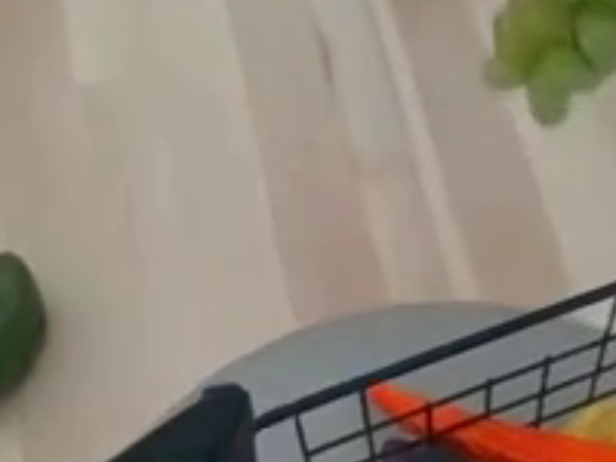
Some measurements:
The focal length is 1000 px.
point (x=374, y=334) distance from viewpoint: 19.4 in
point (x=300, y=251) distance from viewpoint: 20.6 in
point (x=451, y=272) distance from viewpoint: 20.1 in
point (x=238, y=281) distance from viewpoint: 20.3 in
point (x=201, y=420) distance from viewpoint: 3.7 in
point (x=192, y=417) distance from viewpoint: 3.6 in
